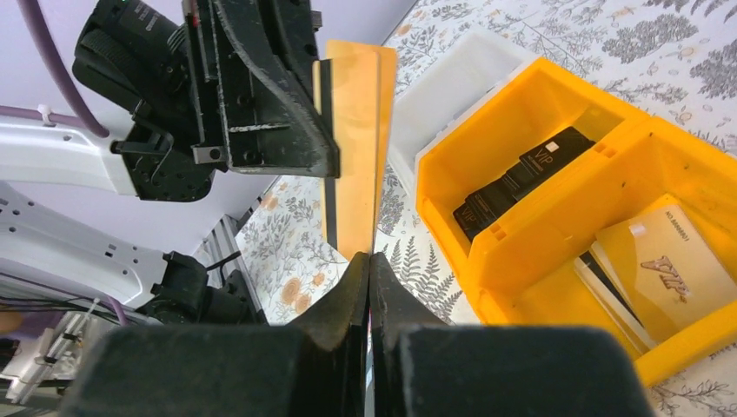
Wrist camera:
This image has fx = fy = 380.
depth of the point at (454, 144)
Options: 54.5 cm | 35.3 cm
35.3 cm
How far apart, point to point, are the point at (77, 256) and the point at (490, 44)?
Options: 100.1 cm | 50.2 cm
50.2 cm
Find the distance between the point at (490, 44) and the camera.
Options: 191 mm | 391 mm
391 mm
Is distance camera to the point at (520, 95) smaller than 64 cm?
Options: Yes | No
Yes
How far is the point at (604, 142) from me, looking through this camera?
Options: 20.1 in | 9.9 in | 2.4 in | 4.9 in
9.9 in
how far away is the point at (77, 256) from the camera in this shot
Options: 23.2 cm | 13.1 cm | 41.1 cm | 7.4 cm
41.1 cm
